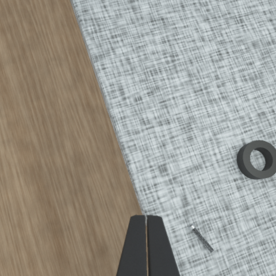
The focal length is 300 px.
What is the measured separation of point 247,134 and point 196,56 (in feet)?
0.44

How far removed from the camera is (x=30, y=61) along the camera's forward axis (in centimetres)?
110.5

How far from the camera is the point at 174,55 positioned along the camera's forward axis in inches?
17.71

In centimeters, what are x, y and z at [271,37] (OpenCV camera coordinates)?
(20.8, -15.6, 47.8)

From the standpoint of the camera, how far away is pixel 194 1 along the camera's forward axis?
475 millimetres

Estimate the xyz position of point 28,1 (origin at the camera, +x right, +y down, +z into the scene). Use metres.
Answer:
(-0.416, -0.521, 1.157)

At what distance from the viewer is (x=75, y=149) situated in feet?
3.47

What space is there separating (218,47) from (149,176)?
222mm

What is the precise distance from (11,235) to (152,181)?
0.75 meters

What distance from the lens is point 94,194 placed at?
1.03m

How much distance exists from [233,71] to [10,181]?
32.56 inches

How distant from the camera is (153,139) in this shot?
0.42m

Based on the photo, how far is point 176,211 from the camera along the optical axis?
401 mm

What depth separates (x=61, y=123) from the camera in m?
1.07

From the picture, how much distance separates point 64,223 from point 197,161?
70.9cm

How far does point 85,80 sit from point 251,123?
0.79m

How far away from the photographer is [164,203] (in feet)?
1.32

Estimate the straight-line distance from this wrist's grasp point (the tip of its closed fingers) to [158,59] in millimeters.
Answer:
359

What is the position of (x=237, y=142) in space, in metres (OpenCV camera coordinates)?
(0.141, 0.007, 0.433)
